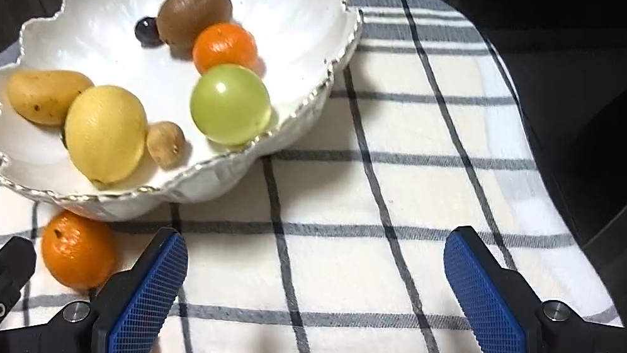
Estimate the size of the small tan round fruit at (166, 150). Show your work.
Actual span ≈ 3.0 cm
Edges: (166, 121), (166, 169)
Span in the image = 169 − 121 = 48 px
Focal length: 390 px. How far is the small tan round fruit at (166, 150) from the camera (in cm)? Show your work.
Depth = focal length × actual span ÷ span in the image = 390 × 3.0 ÷ 48 = 24.4 cm
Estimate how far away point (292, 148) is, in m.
0.250
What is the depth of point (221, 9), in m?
0.290
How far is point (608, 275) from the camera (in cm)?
38.0
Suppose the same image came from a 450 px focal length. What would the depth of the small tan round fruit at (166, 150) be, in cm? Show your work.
Depth = focal length × actual span ÷ span in the image = 450 × 3.0 ÷ 48 = 28.1 cm
